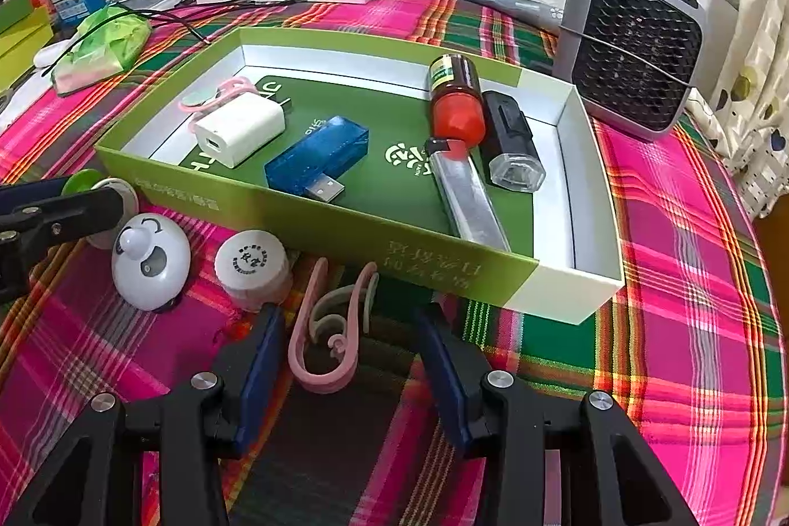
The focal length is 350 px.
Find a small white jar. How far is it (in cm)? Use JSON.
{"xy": [252, 267], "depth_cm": 12.0}
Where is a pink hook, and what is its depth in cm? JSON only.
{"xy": [335, 342], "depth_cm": 10.6}
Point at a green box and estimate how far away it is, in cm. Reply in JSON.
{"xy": [327, 234], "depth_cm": 12.6}
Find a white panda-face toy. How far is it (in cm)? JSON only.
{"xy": [152, 262], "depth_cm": 12.1}
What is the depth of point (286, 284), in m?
0.127
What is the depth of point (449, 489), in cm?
8.7
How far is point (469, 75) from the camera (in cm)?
17.7
